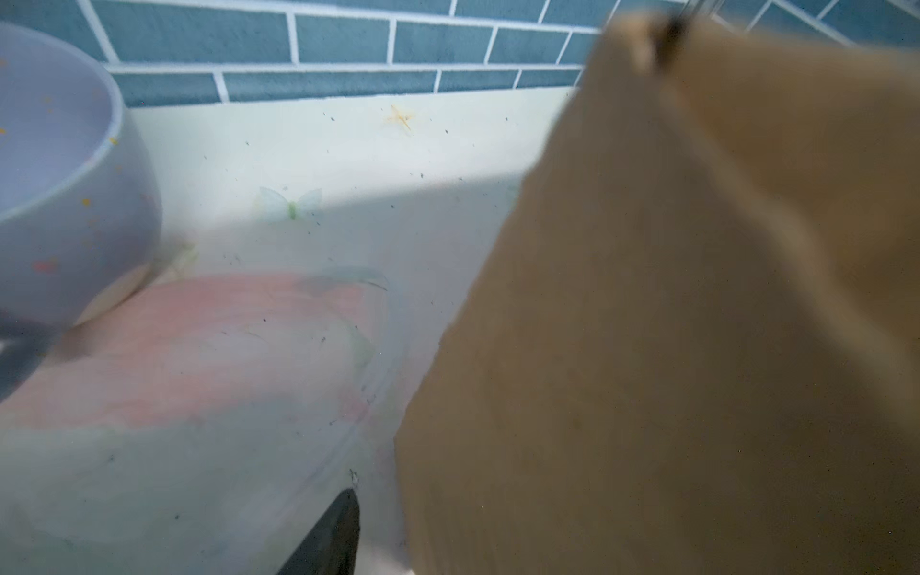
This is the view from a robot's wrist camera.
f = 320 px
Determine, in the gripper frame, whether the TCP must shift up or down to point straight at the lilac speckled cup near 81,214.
up
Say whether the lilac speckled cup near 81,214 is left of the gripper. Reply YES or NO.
YES
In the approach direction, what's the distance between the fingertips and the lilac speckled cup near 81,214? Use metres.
0.054 metres
